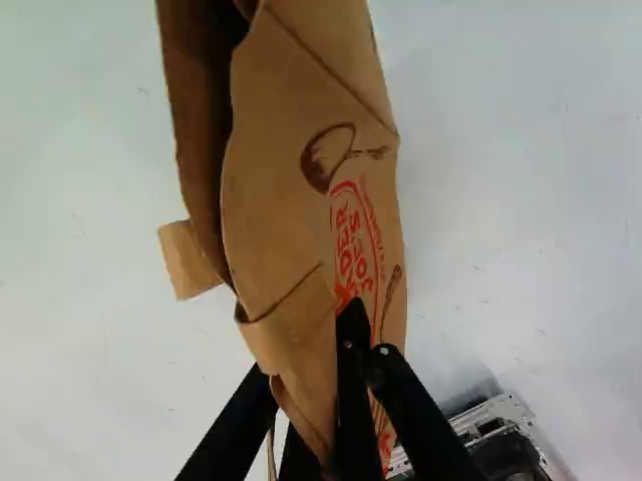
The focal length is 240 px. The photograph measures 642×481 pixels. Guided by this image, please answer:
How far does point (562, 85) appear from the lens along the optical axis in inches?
12.71

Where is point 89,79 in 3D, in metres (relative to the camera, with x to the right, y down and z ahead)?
(-0.362, -0.260, 0.346)

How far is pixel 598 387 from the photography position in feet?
1.597

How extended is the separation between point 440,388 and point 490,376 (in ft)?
0.336

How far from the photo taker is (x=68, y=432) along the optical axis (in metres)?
0.623

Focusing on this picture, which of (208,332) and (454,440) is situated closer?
(454,440)

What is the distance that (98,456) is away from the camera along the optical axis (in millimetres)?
651

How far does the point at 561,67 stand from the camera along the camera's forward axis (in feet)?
1.036

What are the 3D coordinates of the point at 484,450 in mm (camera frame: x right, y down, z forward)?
(295, 381, 449)

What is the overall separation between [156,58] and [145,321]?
18.30 inches

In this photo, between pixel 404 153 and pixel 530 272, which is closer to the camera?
pixel 404 153

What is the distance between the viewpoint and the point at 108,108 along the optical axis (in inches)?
14.16

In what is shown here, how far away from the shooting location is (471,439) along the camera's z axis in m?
0.461

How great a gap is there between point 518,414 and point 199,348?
24.82 inches

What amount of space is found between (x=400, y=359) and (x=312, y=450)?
57mm

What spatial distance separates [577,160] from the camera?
0.352 meters

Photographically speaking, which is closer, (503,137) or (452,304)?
(503,137)
